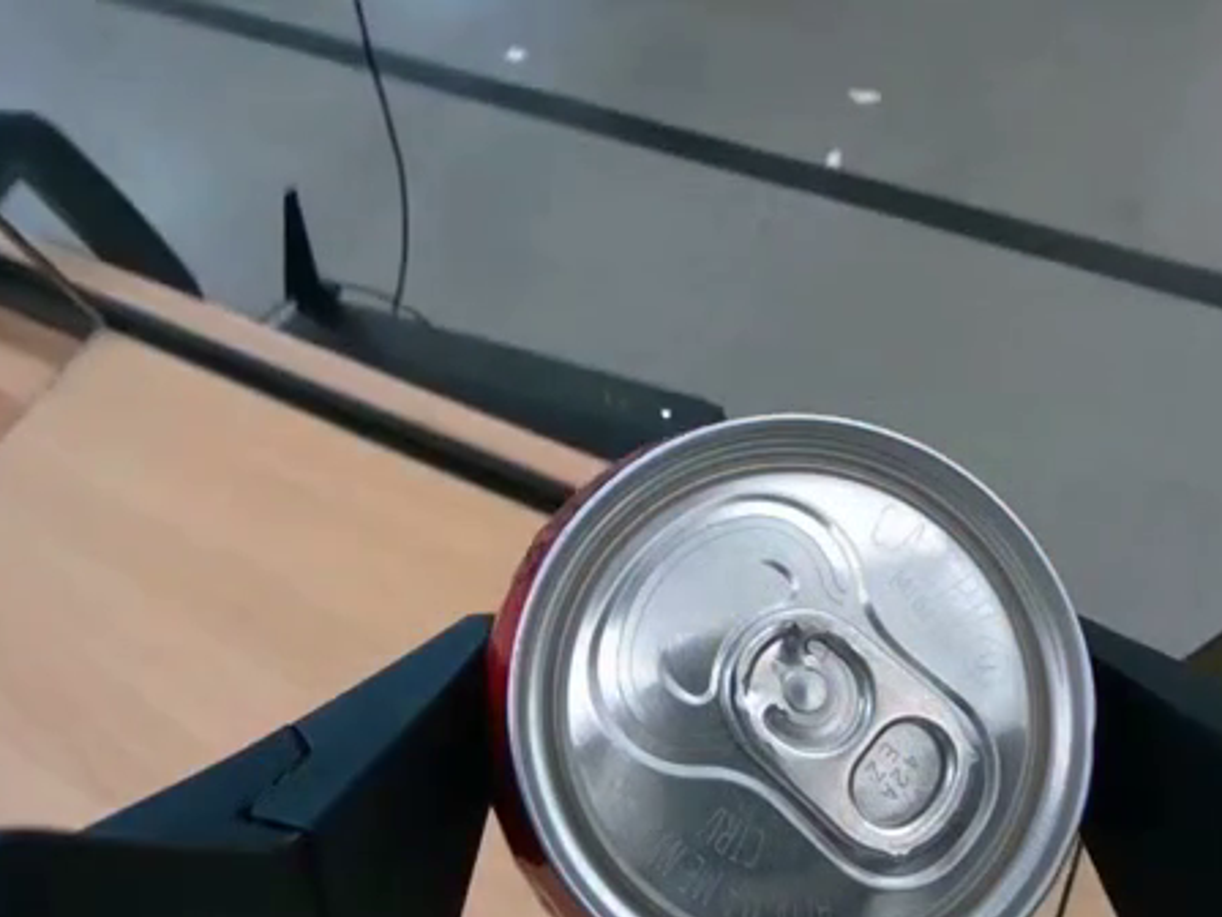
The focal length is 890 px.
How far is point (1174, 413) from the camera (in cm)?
129.7
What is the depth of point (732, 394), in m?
1.38
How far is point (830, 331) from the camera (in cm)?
141.6
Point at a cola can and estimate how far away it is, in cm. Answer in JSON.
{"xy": [795, 686], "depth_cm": 8.7}
